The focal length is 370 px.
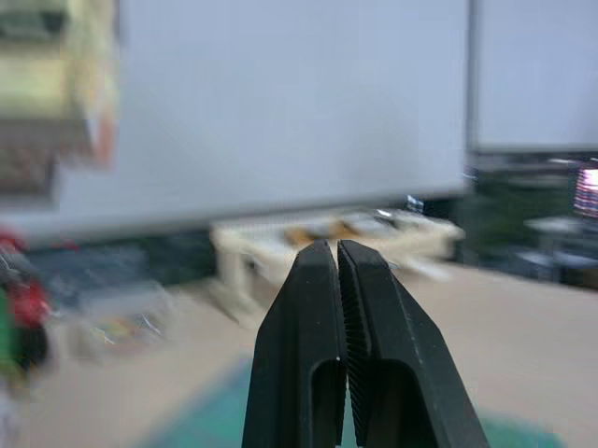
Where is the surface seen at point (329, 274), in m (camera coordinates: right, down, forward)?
(0.006, 0.010, 0.075)

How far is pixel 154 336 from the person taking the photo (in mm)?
450

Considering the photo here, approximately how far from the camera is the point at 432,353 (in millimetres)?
63

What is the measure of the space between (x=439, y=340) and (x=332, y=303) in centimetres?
2.1

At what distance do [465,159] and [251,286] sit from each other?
0.864 meters

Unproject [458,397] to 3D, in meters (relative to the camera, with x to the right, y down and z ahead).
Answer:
(0.025, 0.027, 0.059)

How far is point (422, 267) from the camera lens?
0.591 m

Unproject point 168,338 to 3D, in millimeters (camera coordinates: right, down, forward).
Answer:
(-164, 140, 460)

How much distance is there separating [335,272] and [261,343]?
0.073ft

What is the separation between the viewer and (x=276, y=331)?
0.068 metres

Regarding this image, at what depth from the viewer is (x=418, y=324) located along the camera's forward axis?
68 mm

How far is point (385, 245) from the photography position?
1.676 feet

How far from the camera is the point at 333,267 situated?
80 mm

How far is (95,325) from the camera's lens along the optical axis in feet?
1.509

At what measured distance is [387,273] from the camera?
0.252 feet
